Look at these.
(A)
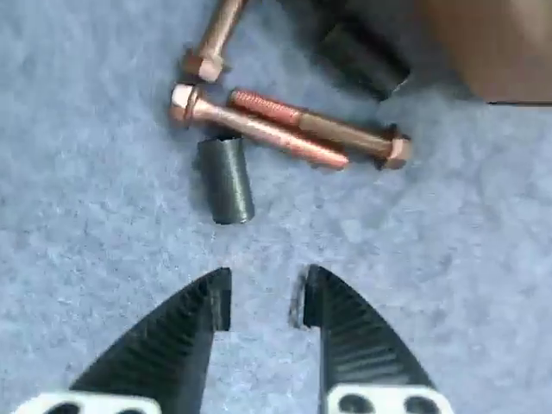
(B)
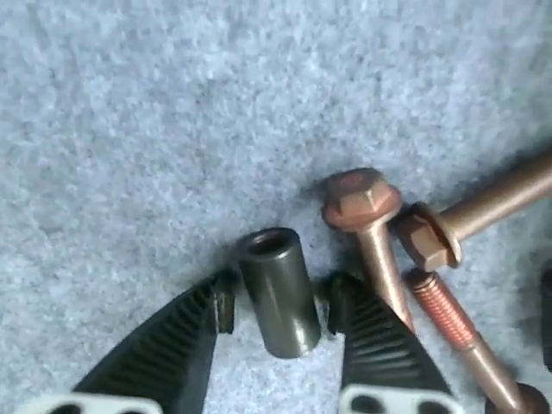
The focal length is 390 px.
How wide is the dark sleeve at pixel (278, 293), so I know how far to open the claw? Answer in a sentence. A grasp on the dark sleeve at pixel (278, 293) requires a jaw opening of about 1.9 cm.
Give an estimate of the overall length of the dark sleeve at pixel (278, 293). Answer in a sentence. Measured end to end, the dark sleeve at pixel (278, 293) is approximately 4.2 cm.
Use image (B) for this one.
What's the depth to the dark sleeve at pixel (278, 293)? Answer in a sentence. Seen from the camera, the dark sleeve at pixel (278, 293) lies at a depth of 11.9 cm.
